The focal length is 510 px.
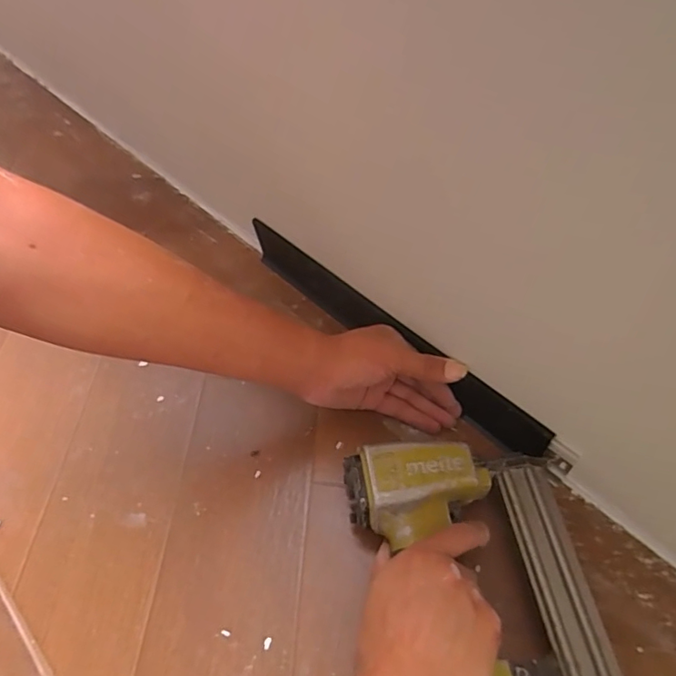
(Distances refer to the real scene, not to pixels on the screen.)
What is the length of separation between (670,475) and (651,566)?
0.942 feet

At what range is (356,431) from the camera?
483 mm

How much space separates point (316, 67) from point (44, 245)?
38.5cm

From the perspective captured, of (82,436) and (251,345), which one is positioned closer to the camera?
(251,345)

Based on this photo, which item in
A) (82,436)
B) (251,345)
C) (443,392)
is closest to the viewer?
(251,345)

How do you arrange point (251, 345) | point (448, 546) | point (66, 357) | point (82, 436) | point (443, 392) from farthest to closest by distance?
point (66, 357), point (82, 436), point (443, 392), point (251, 345), point (448, 546)

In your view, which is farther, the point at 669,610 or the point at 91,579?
the point at 91,579

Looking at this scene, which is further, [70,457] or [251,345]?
[70,457]

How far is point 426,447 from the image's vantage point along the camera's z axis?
1.325ft

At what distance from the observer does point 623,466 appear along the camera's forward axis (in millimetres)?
641

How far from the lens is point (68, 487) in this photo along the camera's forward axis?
0.478 m

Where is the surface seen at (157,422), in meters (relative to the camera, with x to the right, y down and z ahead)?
(-0.184, 0.090, 0.518)

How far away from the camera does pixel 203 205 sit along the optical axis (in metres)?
0.717

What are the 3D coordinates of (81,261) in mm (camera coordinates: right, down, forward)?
(-155, -44, 321)

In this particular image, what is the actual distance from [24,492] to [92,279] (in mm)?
284

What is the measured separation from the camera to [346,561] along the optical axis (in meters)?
0.416

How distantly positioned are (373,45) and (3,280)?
39.2 cm

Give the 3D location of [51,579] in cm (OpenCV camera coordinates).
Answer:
(-24.7, 21.0, 42.3)

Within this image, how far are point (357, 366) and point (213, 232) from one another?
34.1 centimetres

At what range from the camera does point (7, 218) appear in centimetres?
30.0

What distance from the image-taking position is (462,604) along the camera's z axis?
30.8 centimetres

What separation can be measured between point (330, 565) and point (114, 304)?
26.7 centimetres

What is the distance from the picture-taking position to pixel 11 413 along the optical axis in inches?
21.32
